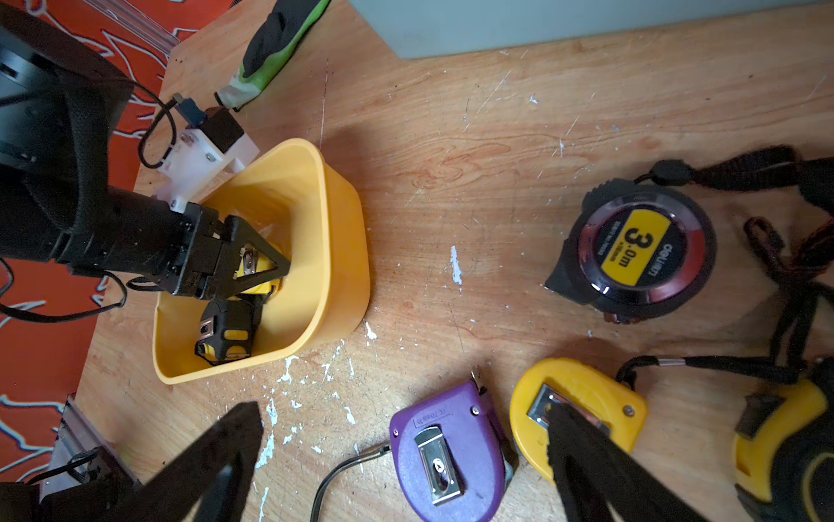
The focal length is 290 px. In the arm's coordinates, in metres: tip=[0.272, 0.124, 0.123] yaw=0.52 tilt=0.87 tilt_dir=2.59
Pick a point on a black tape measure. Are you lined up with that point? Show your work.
Black tape measure: at (635, 263)
Where the gripper would land if it went straight down: (495, 382)
Offset right in the image ≈ 0.078 m
Offset up in the image ≈ 0.057 m
Image right, in the arm's axes = (cos(yaw), sin(yaw)) = (cos(0.52), sin(0.52)) = (0.868, 0.497)
Image up, in the arm's axes = (-sin(yaw), cos(yaw)) = (-0.497, 0.868)
Move = offset right × image right + offset up × image up = 0.078 × (0.868, 0.497) + 0.057 × (-0.497, 0.868) = (0.039, 0.088) m
Goal = tip + move = (0.272, 0.124) + (0.039, 0.088) = (0.311, 0.212) m
Distance to move = √(0.039² + 0.088²) = 0.096 m
Lined up (within 0.02 m)? 0.096 ≥ 0.02, so no
